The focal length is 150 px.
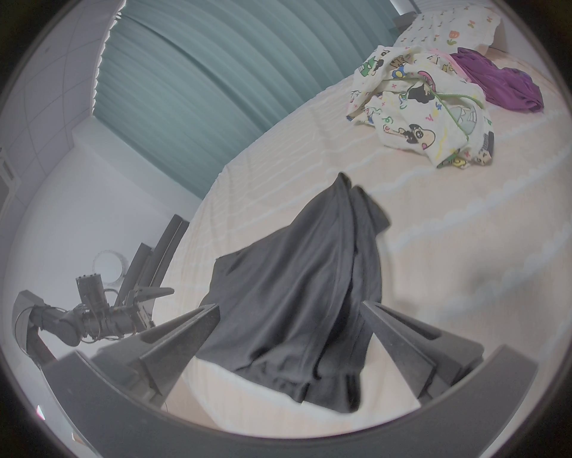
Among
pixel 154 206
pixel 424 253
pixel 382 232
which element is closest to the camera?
pixel 424 253

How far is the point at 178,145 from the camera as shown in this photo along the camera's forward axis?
5.289 feet

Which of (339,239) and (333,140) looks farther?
(333,140)

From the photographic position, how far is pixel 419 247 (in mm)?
115

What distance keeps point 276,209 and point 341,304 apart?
9.22 inches

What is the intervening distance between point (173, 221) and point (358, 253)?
2598 mm

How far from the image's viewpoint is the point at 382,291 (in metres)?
0.12

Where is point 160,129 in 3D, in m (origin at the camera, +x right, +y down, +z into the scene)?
(-1.571, -1.250, 1.397)

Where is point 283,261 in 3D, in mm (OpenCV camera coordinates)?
(-3, 41, 192)

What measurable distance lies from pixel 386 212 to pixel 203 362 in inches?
14.81

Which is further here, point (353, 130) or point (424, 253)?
point (353, 130)

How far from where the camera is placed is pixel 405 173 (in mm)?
161

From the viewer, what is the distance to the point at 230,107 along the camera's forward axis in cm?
122.0

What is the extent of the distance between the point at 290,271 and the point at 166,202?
101.99 inches

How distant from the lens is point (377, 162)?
200mm

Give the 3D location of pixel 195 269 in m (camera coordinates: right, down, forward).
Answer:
(-0.291, 0.130, 0.450)

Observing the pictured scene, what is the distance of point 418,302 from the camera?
3.71 inches

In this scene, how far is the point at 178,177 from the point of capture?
206.6 centimetres

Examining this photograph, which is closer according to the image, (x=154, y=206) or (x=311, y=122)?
(x=311, y=122)

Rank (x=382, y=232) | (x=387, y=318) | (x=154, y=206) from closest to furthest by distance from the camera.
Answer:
(x=387, y=318) < (x=382, y=232) < (x=154, y=206)

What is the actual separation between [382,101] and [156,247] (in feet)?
8.46

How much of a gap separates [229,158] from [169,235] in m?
1.41

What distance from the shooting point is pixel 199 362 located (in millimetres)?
215
